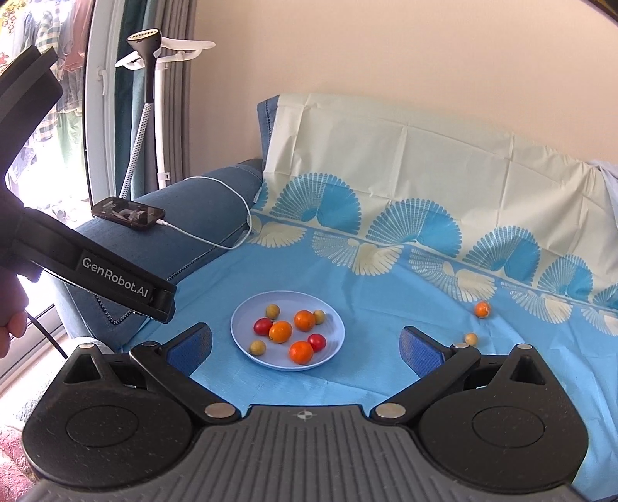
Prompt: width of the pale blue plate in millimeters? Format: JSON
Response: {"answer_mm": 193}

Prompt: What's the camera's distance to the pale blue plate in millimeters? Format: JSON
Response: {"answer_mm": 472}

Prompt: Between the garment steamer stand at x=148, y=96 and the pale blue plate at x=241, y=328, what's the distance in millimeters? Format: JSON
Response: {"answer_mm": 775}

